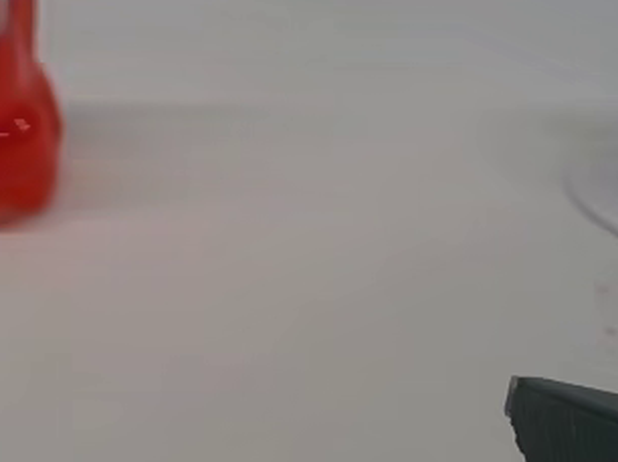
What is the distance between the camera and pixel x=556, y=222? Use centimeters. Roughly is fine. 31 cm.
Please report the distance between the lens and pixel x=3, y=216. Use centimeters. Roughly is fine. 24 cm.
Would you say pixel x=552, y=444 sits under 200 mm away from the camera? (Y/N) Y.
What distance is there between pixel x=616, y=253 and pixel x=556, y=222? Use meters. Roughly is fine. 0.02 m.
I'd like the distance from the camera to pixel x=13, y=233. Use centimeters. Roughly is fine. 25 cm.
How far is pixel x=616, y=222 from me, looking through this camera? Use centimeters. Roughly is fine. 31 cm.
